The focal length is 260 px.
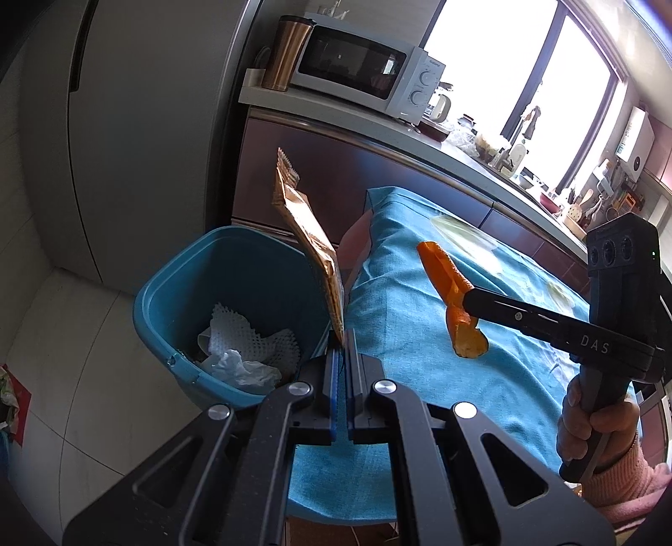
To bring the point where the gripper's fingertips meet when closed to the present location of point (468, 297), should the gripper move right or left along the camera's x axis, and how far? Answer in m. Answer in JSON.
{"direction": "right", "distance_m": 0.086}

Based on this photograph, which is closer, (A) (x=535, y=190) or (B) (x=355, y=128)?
(B) (x=355, y=128)

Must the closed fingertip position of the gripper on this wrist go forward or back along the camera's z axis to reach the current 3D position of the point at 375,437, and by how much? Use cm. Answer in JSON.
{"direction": "back", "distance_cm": 6.4}

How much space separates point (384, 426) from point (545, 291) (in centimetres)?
55.1

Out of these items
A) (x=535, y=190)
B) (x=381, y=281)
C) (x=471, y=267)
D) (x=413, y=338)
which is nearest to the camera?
(x=413, y=338)

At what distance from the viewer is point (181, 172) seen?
487 mm

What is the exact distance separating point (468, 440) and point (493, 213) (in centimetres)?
80.7

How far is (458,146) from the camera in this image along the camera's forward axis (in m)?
0.93

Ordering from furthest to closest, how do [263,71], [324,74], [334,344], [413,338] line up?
[324,74], [263,71], [413,338], [334,344]

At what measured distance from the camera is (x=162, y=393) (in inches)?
24.99

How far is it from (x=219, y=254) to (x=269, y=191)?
0.38m

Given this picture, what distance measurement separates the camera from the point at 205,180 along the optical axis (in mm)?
510

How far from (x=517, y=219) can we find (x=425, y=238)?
60.2 centimetres

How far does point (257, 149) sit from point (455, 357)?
596 millimetres

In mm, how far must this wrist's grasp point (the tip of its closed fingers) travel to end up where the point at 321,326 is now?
214

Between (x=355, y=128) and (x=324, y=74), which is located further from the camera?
(x=324, y=74)

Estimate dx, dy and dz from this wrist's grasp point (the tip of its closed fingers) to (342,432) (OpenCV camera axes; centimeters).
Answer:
(0.3, 7.0, 1.4)

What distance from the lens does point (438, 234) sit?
1.257ft

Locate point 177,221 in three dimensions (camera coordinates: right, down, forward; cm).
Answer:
(-42.2, -13.1, 57.7)

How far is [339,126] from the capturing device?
0.53m

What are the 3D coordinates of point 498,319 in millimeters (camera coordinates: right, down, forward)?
(103, 31, 142)

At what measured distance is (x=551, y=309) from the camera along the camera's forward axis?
0.38 metres

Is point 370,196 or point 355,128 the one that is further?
point 355,128

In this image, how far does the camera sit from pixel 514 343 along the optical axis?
0.859 feet

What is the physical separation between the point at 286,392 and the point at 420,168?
0.65 metres

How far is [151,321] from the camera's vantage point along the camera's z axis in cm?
20.9

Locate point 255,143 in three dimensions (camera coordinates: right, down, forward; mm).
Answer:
(-199, -309, 546)
